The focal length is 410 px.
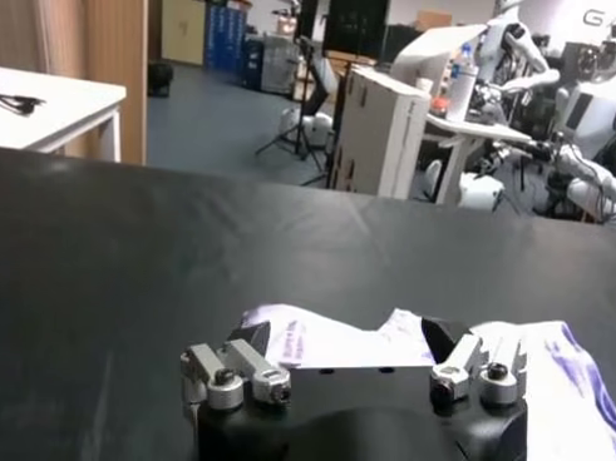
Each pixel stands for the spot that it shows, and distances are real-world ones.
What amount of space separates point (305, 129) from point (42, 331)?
3.531 metres

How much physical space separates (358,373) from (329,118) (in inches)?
148.95

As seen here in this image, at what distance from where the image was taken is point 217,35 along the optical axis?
7028mm

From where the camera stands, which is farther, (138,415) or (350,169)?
(350,169)

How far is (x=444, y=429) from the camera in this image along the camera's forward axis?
128 millimetres

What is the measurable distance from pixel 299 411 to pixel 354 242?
0.361 metres

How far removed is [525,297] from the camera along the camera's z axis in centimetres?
44.3

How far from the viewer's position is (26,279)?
1.142 ft

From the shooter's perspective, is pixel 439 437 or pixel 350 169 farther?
pixel 350 169

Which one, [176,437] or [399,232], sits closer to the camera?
[176,437]

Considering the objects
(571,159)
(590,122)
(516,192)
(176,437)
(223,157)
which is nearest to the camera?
(176,437)

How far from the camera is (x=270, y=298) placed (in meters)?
0.373

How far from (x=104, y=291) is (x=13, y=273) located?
0.077 m

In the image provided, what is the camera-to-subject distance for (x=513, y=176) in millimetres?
4006

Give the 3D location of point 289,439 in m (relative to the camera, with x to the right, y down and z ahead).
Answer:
(-0.006, 0.064, 0.127)

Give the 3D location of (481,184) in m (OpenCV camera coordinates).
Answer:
(1.249, -0.330, 2.892)

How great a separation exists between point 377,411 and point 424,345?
21.1 centimetres

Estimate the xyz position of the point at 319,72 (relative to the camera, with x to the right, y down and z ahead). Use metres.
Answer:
(0.100, -1.342, 3.480)

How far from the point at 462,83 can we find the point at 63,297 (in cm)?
138.3

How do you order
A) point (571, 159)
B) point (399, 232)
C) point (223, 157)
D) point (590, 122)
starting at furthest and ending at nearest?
point (223, 157) → point (590, 122) → point (571, 159) → point (399, 232)

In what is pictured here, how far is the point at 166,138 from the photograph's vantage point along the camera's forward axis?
342.5 centimetres

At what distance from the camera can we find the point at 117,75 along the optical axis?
1.983 m

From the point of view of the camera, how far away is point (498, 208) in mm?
3136
